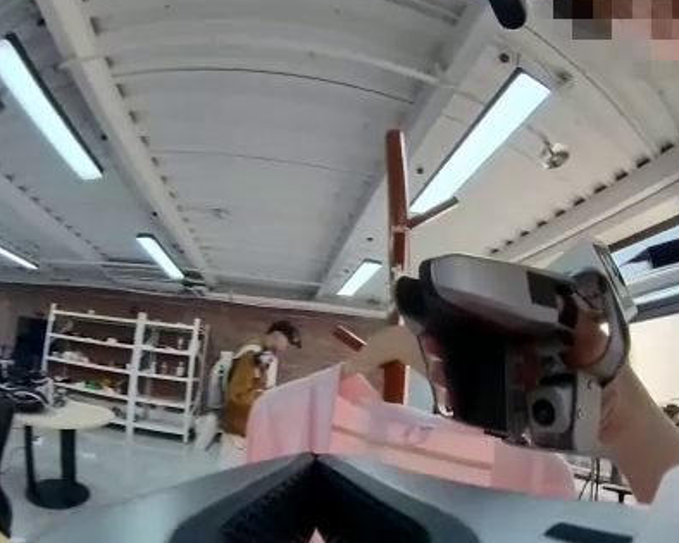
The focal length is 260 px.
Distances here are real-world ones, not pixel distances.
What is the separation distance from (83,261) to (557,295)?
16.865 feet

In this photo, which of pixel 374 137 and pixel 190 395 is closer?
pixel 374 137

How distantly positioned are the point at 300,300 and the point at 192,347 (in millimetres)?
2019

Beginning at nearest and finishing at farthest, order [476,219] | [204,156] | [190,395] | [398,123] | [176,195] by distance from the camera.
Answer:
[398,123]
[204,156]
[176,195]
[476,219]
[190,395]

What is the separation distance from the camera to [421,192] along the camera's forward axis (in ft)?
6.317

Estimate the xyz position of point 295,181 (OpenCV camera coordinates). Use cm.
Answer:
(-38.0, -81.1, 234.4)

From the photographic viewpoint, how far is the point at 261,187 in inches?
94.77

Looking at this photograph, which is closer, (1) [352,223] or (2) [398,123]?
(2) [398,123]

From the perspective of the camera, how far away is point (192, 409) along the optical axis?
3.367 metres

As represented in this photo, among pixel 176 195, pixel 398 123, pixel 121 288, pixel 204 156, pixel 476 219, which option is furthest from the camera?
pixel 121 288

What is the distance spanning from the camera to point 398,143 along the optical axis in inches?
18.44

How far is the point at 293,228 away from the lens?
3078 millimetres

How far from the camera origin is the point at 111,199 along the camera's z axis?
231.1 centimetres

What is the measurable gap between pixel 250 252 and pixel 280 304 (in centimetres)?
118.6

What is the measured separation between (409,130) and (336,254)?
1.993m

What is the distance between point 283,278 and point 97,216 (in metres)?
2.860

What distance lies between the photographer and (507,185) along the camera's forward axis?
225.4 cm

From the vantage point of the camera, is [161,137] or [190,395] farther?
[190,395]

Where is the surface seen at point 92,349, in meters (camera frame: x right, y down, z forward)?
(-4.108, 1.073, 3.136)

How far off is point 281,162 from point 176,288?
10.575 ft

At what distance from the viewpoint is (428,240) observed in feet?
10.906

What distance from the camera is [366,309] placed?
4.675 metres

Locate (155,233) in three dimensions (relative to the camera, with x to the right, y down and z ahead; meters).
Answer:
(-2.371, -0.599, 3.029)
